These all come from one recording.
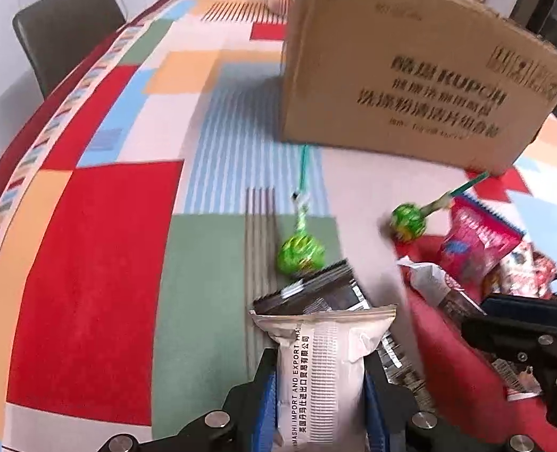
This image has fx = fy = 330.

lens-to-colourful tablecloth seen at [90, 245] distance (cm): 19.0
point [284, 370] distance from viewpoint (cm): 9.5
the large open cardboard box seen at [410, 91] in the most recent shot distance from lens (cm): 21.7
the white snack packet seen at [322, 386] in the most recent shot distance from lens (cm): 8.9
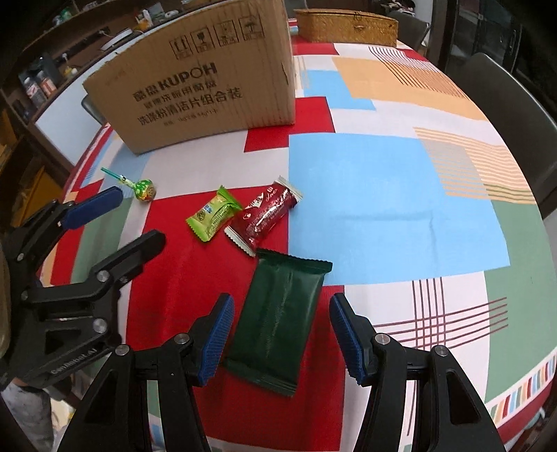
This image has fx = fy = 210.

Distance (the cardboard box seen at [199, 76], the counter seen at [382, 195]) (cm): 20.1
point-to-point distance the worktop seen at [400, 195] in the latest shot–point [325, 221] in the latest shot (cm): 7.4
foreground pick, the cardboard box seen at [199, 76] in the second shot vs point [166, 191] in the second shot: cardboard box seen at [199, 76] in the second shot
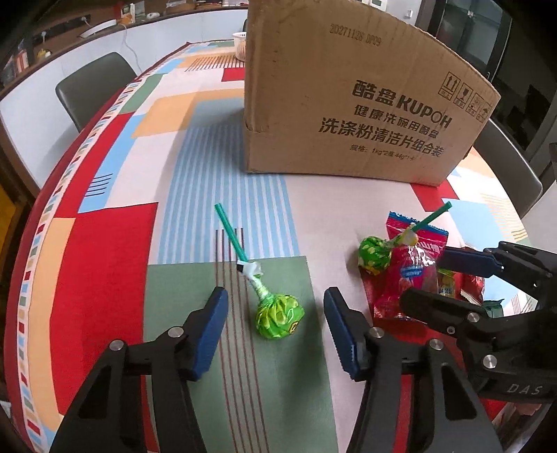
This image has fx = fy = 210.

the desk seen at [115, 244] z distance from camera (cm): 13.2
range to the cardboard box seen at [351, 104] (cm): 11.8
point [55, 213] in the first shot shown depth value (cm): 20.4
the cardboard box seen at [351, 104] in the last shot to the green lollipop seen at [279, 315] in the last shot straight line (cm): 13.9
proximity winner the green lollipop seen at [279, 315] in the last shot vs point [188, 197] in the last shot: green lollipop seen at [279, 315] in the last shot
